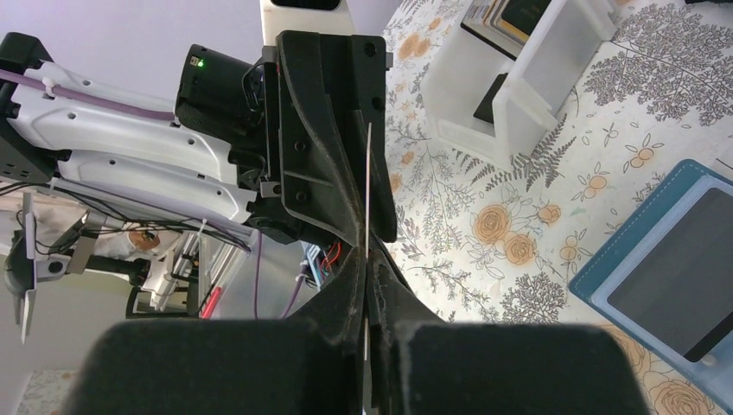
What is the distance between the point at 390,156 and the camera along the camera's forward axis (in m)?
0.532

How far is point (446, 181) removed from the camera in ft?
1.401

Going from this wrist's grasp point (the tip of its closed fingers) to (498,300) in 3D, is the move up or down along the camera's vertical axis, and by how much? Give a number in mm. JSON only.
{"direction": "down", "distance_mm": 60}

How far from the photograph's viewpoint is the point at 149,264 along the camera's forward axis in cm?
135.3

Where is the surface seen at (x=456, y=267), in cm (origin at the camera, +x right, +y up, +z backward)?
(8.7, -5.6, -37.7)

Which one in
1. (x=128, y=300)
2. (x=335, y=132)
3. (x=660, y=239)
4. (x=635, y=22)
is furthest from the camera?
(x=128, y=300)

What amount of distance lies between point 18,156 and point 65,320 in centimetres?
217.5

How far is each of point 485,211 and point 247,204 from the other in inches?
10.85

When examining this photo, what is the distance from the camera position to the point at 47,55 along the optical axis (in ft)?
1.054

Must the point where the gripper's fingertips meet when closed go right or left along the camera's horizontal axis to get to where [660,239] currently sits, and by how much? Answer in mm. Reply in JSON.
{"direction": "right", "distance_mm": 168}

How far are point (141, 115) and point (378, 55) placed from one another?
23.5 centimetres

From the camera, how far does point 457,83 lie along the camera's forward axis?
398 millimetres

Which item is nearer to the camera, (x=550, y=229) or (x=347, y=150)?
(x=347, y=150)

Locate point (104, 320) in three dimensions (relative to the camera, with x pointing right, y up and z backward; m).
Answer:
(-1.467, -0.598, -2.038)

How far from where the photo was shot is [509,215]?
34.8cm

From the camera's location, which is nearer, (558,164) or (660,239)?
(660,239)

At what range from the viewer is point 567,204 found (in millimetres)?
308

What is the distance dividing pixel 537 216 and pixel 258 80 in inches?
10.02

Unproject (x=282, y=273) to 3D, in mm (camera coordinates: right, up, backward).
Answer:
(-160, -112, -680)

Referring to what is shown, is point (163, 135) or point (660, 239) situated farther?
point (163, 135)

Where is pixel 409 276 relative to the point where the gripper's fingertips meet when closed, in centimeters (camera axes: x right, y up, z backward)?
(4.5, -5.5, -27.5)

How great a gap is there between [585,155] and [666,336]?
0.154 meters

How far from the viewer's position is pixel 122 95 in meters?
0.324

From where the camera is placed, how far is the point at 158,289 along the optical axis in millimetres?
1344

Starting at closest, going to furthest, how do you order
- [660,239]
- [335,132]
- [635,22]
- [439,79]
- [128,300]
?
[335,132]
[660,239]
[635,22]
[439,79]
[128,300]

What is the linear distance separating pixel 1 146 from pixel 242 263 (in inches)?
22.21

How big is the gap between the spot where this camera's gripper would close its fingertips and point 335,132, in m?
0.071
